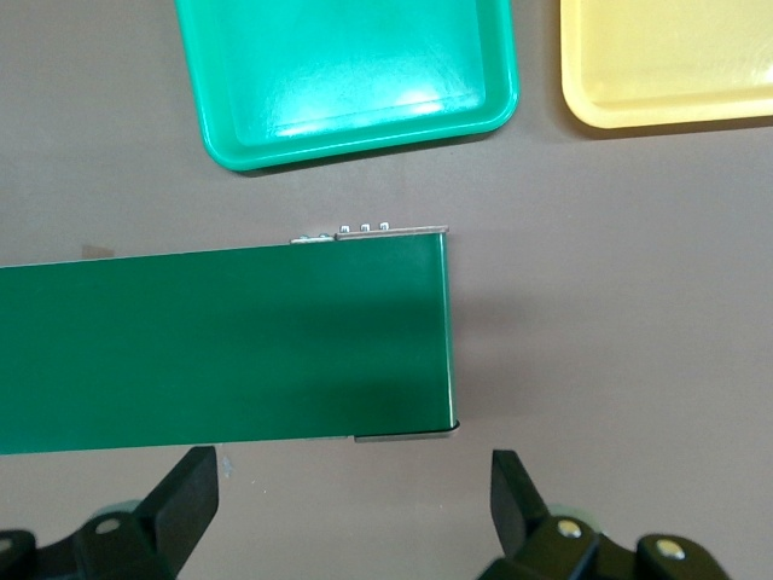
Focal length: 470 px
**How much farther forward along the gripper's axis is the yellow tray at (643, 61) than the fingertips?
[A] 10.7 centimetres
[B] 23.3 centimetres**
[B]

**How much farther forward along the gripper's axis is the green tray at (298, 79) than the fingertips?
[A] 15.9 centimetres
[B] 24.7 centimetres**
[B]

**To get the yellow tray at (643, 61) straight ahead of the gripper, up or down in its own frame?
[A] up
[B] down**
[A]

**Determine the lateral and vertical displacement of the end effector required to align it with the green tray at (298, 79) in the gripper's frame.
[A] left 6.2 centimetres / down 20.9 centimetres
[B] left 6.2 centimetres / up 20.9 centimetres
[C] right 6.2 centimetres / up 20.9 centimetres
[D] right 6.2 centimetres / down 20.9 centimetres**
[B]

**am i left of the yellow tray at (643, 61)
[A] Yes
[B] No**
[A]

